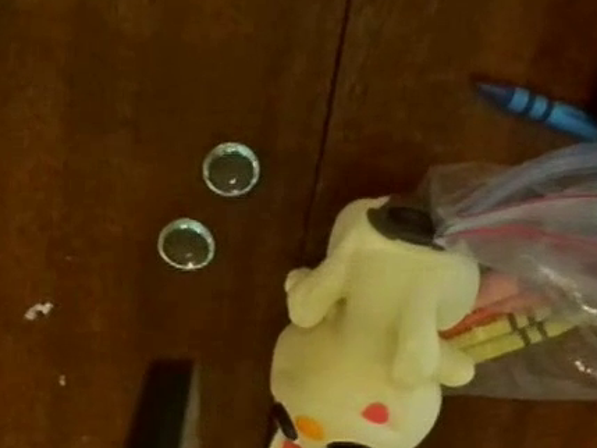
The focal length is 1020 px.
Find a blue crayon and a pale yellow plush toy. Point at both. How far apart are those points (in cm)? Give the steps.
Blue crayon: at (516, 100), depth ≈ 32.6 cm
Pale yellow plush toy: at (368, 361), depth ≈ 32.5 cm
Offset in the image plane ≈ 9.6 cm
Depth offset = 32.6 - 32.5 = 0.1 cm
Straight-line distance = √(offset in the image plane² + depth offset²) = √(9.6² + 0.1²) = 9.6 cm
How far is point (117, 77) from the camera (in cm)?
32.6
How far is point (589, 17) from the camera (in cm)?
32.1
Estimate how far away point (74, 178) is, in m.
0.343
